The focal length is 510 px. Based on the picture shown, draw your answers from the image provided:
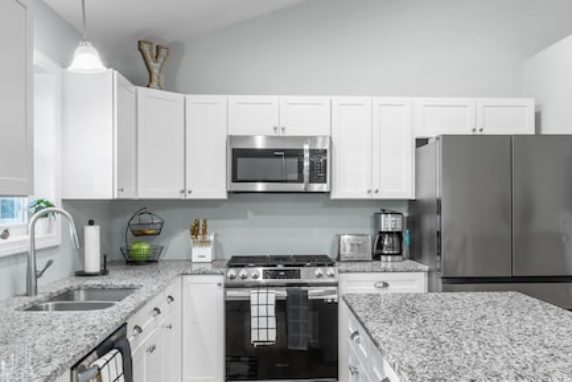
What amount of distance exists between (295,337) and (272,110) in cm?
160

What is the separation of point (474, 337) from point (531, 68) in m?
3.12

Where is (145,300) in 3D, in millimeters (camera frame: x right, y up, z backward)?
(-649, -510, -2369)

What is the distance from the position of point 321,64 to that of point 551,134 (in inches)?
69.7

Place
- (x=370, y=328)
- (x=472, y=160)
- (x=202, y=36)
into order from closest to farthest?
(x=370, y=328)
(x=472, y=160)
(x=202, y=36)

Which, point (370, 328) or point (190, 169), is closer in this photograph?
point (370, 328)

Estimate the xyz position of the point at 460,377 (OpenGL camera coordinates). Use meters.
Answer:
(0.42, -0.45, -1.21)

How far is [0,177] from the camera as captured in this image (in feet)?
5.61

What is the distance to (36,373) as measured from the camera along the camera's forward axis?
1.33 metres

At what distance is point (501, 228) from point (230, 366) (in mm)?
1967

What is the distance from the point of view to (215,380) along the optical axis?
337cm

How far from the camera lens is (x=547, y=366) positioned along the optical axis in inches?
49.9

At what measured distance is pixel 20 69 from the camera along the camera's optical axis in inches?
73.2

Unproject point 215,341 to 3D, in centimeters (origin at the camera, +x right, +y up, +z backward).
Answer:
(-46, -100, -337)

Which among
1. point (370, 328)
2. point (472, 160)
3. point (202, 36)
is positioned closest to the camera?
point (370, 328)

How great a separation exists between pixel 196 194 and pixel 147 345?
1415 millimetres

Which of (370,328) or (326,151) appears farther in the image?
(326,151)

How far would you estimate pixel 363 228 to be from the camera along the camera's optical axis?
13.2 ft

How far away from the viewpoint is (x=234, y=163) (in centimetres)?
366

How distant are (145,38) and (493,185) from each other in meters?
2.68

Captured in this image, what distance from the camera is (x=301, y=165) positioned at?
12.0 ft

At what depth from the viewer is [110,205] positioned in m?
3.95
